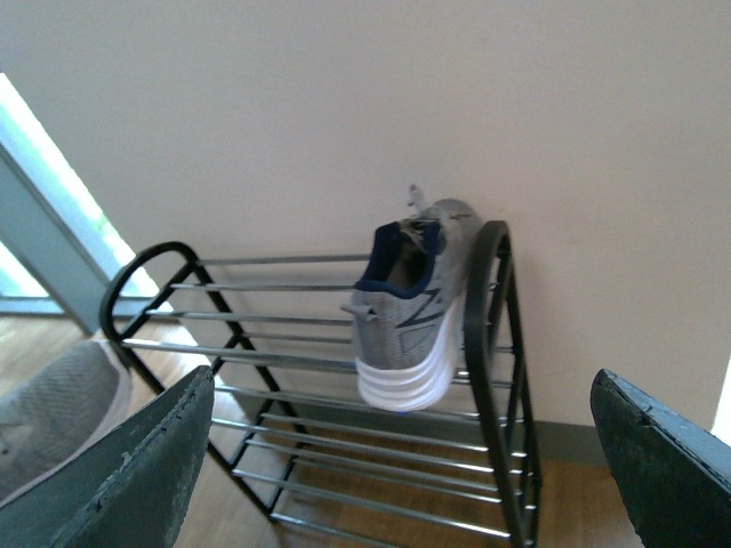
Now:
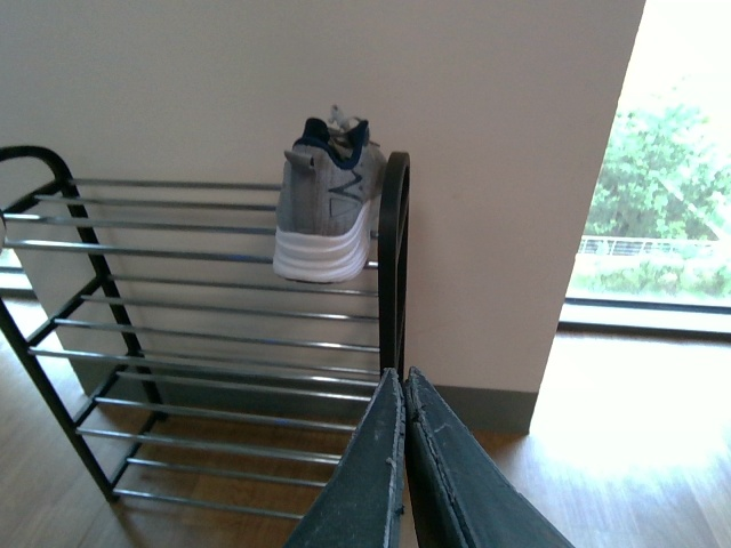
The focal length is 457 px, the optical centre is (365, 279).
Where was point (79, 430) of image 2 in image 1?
[235, 472]
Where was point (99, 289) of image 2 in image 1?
[239, 344]
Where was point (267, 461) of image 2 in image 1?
[404, 492]
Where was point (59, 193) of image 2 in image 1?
[192, 275]
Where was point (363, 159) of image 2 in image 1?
[439, 266]
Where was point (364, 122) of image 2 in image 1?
[436, 226]
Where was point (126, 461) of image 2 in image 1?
[280, 487]
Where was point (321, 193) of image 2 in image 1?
[389, 332]
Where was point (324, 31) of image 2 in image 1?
[395, 103]
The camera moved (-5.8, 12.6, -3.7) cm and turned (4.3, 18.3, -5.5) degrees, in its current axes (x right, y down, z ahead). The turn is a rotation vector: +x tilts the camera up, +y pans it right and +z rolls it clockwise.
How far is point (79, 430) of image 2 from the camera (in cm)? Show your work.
Match in image 1: (235, 472)
Lens distortion: small
Corrected for the turn = (235, 472) rotated by (-4.3, -18.3, 5.5) degrees = (20, 528)
Disparity in y = 528 − 430 = 98 px
Pixels from centre = 528 − 279 = 249 px
Depth = (focal length × move down − pixels from centre × move ahead) ÷ disparity = (457 × 12.6 − 249 × (-3.7)) ÷ 98 = (5758.2 − (-921.3)) ÷ 98 = 6679.5 ÷ 98 = 68.2 cm
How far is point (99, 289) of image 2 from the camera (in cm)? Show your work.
Match in image 1: (239, 344)
Lens distortion: small
Corrected for the turn = (239, 344) rotated by (-4.3, -18.3, 5.5) degrees = (48, 371)
Disparity in y = 371 − 289 = 82 px
Pixels from centre = 371 − 279 = 92 px
Depth = (focal length × move down − pixels from centre × move ahead) ÷ disparity = (457 × 12.6 − 92 × (-3.7)) ÷ 82 = (5758.2 − (-340.4)) ÷ 82 = 6098.6 ÷ 82 = 74.4 cm
